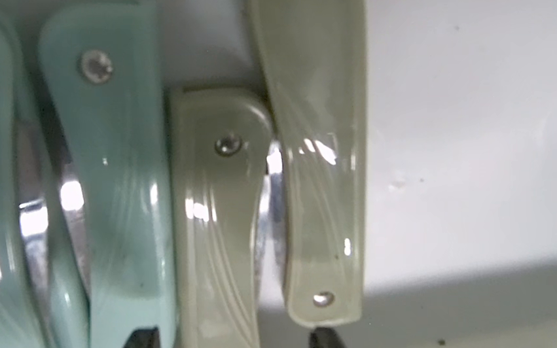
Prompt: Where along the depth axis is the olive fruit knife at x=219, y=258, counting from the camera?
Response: I'd estimate 10.9 centimeters.

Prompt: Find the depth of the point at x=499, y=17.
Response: Depth: 10.3 centimeters.

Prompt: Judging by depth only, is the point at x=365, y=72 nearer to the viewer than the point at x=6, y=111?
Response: No

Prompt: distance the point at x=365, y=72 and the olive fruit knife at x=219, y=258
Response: I'd say 5.3 centimeters.

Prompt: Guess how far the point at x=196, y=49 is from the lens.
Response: About 9.2 centimeters.

